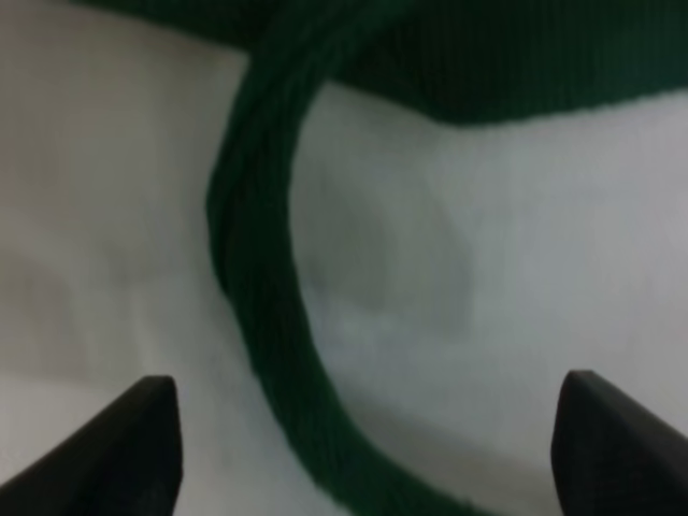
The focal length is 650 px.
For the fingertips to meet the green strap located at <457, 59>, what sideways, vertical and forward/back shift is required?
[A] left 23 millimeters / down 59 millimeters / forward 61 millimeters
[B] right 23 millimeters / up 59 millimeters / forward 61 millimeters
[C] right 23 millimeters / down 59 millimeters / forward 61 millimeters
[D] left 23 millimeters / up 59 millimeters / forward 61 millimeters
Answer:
[B] right 23 millimeters / up 59 millimeters / forward 61 millimeters
